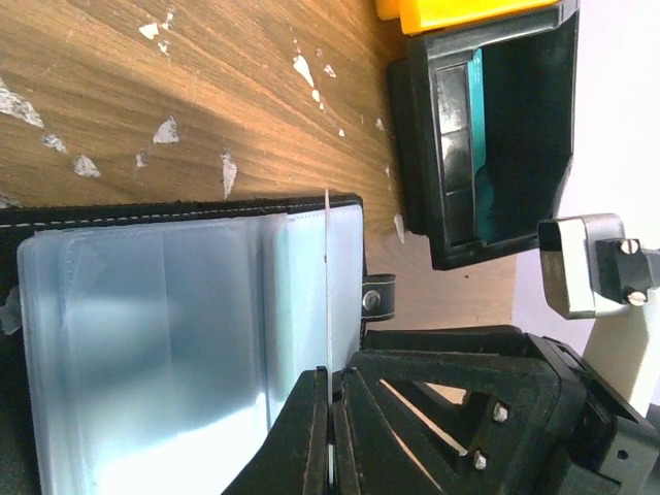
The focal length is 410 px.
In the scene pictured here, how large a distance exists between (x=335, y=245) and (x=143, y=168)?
0.270 feet

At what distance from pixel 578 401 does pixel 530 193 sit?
0.562ft

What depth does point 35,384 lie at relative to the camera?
82mm

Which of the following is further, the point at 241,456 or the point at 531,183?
the point at 531,183

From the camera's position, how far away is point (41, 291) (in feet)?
0.26

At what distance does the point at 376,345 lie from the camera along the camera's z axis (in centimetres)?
20.4

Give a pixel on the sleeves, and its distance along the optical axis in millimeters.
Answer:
(176, 341), 108 millimeters

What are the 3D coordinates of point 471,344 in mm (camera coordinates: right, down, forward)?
(70, 46, 197)

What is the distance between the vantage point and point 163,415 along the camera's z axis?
4.21 inches

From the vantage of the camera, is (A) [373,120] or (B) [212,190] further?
(A) [373,120]

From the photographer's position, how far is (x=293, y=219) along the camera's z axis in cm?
14.4

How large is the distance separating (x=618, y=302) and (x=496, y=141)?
0.733 feet

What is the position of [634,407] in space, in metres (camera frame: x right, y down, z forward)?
(0.110, 0.056, 0.143)

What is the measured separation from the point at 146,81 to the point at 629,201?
64.6 cm

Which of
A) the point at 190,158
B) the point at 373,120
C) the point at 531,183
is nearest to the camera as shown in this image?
the point at 190,158

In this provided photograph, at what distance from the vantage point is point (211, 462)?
122 mm

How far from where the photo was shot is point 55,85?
0.292ft

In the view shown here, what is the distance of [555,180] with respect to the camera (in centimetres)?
28.3

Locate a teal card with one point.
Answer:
(476, 135)
